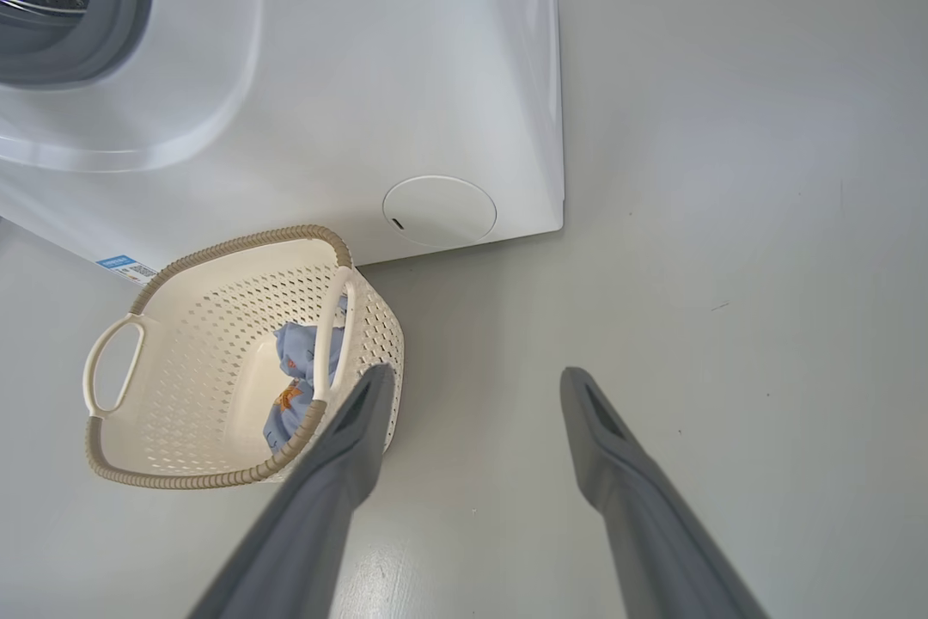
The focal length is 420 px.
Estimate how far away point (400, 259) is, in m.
0.486
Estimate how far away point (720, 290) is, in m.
0.351
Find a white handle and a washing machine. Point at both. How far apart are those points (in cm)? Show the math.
White handle: at (323, 336), depth: about 28.7 cm
Washing machine: at (159, 127), depth: about 33.4 cm
Gap in the image plane: about 22.6 cm
Depth gap = 33.4 - 28.7 = 4.7 cm
Distance = sqrt(gap in the image plane^2 + depth gap^2) = sqrt(22.6^2 + 4.7^2) = 23.1 cm
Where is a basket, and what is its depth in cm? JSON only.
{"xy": [174, 439], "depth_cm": 44.3}
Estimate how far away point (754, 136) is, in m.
0.396
